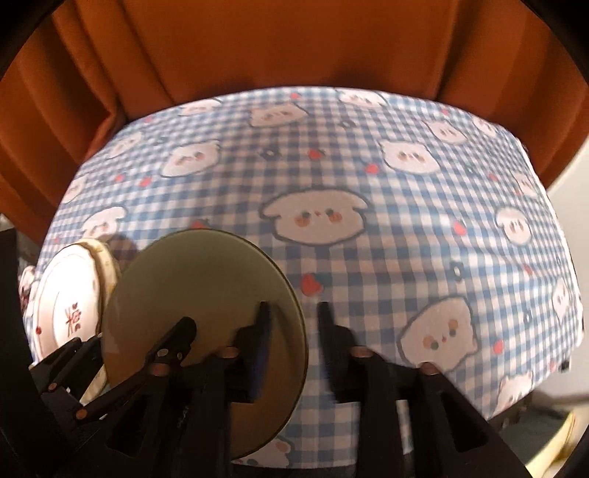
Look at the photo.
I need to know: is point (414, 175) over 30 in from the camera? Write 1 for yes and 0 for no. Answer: 0
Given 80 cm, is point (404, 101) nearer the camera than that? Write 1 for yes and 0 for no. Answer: 1
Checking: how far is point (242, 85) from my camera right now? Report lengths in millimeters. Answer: 375 mm.
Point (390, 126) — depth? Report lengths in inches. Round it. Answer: 13 in.
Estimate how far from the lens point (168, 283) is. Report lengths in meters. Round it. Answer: 0.13 m.
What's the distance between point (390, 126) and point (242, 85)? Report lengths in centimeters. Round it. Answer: 31 cm.
